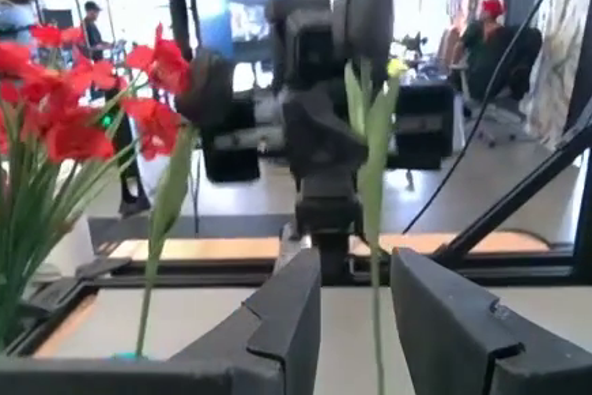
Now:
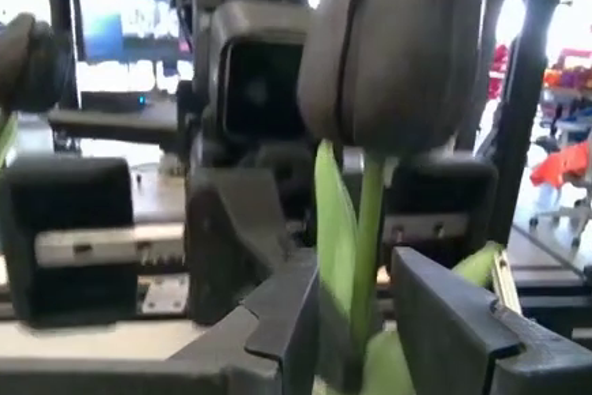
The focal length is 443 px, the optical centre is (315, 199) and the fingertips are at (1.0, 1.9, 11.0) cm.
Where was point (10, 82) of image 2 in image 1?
[199, 102]
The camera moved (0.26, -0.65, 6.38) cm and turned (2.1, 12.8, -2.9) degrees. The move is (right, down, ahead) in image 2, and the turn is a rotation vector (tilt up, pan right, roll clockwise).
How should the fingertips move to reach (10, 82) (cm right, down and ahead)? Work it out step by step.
Match in image 1: (199, 102)
Lens distortion: small
Without the rotation = (199, 102) rotated by (-2.1, -12.8, 2.9) degrees = (91, 102)
Shift in x = 91 - 10 = 81 px
Pixels from centre = 91 - 315 = -224 px
Depth = (focal length · move right - pixels from centre · move ahead) / shift = (443 · 0.26 - (-224) · 6.38) / 81 = (115.18 - (-1429.12)) / 81 = 1544.3 / 81 = 19.1 cm
Right of the camera ≈ -13.4 cm
Down from the camera ≈ -5.1 cm
Offset = (right, down, depth) - fingertips = (-13.4, -5.1, 19.1) - (1.0, 1.9, 11.0) = (-14.4, -7.0, 8.1) cm
Is that point where the fingertips would close? no
